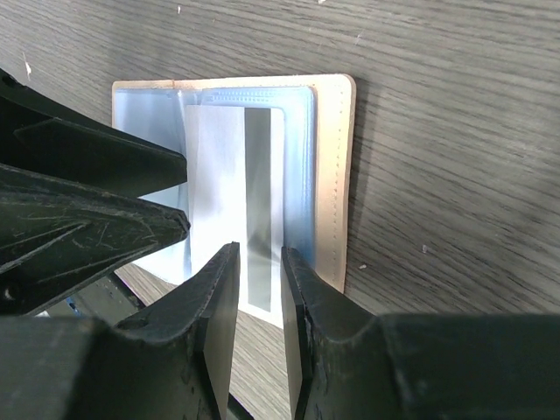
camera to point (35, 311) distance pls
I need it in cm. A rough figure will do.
14 centimeters
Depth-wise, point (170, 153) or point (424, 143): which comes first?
Point (424, 143)
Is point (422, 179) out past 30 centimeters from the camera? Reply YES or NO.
NO
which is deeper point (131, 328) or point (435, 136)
Point (435, 136)
